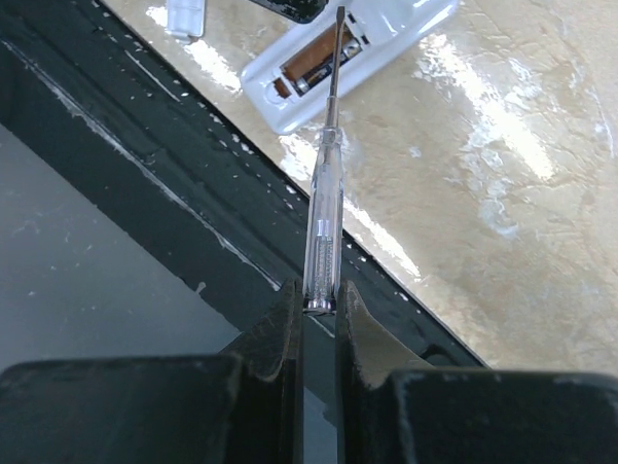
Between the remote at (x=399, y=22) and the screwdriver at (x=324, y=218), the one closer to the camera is the screwdriver.
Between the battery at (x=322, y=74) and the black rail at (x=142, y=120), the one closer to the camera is the battery.
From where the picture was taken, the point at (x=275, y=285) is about 0.300 m away.
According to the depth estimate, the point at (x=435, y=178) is 0.268 m from the camera.
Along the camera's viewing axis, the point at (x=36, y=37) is 0.268 m out.
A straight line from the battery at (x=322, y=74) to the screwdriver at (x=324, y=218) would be 0.135 m long.
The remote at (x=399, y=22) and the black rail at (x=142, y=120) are 0.176 m apart.
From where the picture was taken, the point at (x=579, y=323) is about 0.287 m away.
